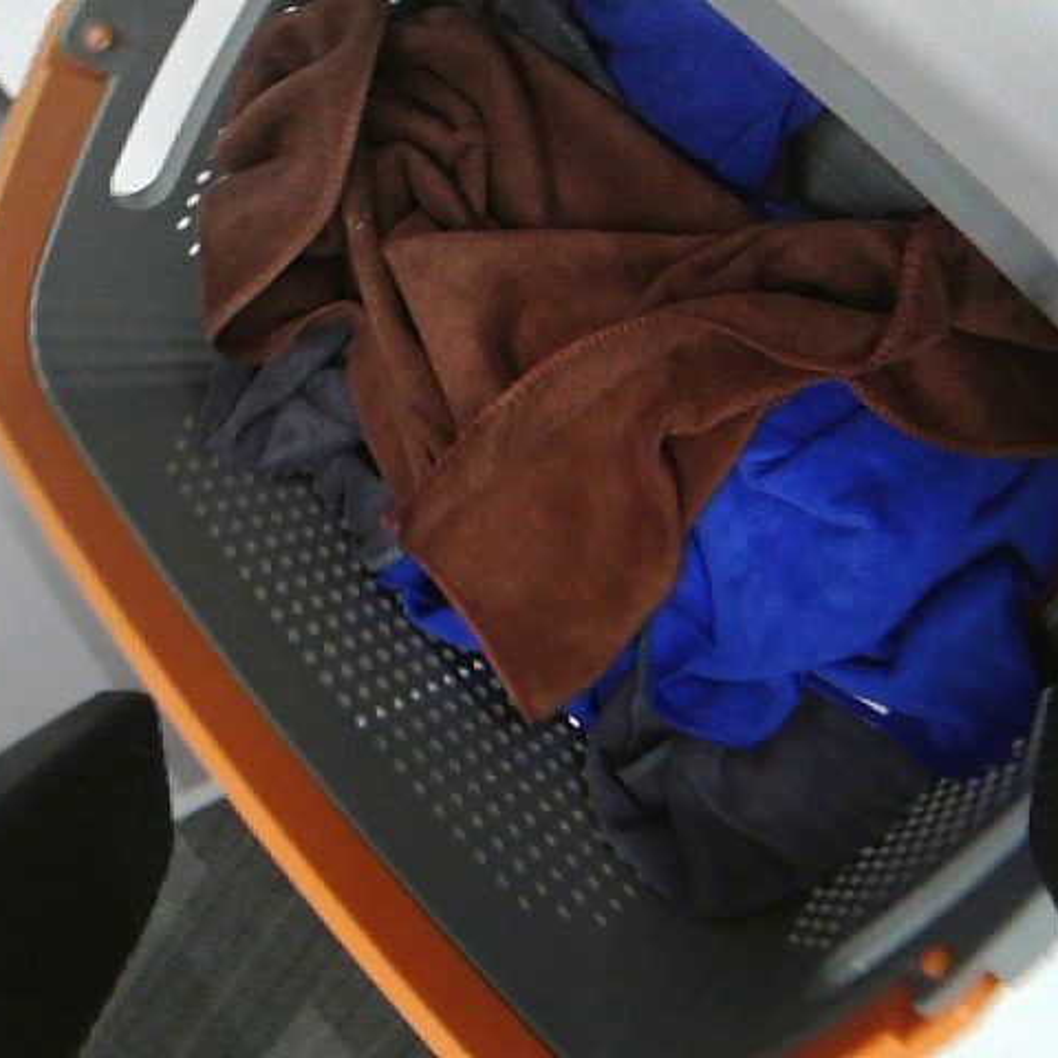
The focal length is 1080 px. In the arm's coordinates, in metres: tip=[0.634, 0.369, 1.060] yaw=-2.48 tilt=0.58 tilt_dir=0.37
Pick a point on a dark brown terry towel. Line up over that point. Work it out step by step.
Dark brown terry towel: at (563, 375)
Spot straight below the gripper: (1026, 454)
Error right in the picture: about -0.116 m
Error up in the picture: about 0.022 m
Picture right, in the arm's axes = (cos(yaw), sin(yaw)) = (cos(-2.48), sin(-2.48)) = (-0.789, -0.614)
Picture up, in the arm's axes = (-sin(yaw), cos(yaw)) = (0.614, -0.789)
Move = error right * picture right + error up * picture up = -0.116 * (-0.789, -0.614) + 0.022 * (0.614, -0.789) = (0.105, 0.054) m
New position = tip + move = (0.634, 0.369) + (0.105, 0.054) = (0.739, 0.423) m
Distance to move = sqrt(0.105^2 + 0.054^2) = 0.118 m
Already lined up (within 0.02 m)? 0.118 >= 0.02, so no
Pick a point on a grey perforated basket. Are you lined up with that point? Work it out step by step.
Grey perforated basket: at (298, 640)
Spot straight below the gripper: (1026, 454)
Error right in the picture: about -0.227 m
Error up in the picture: about -0.082 m
Picture right, in the arm's axes = (cos(yaw), sin(yaw)) = (cos(-2.48), sin(-2.48)) = (-0.789, -0.614)
Picture up, in the arm's axes = (-sin(yaw), cos(yaw)) = (0.614, -0.789)
Move = error right * picture right + error up * picture up = -0.227 * (-0.789, -0.614) + (-0.082) * (0.614, -0.789) = (0.129, 0.204) m
New position = tip + move = (0.634, 0.369) + (0.129, 0.204) = (0.763, 0.573) m
Distance to move = sqrt(0.129^2 + 0.204^2) = 0.241 m
Lined up (within 0.02 m)? 0.241 >= 0.02, so no
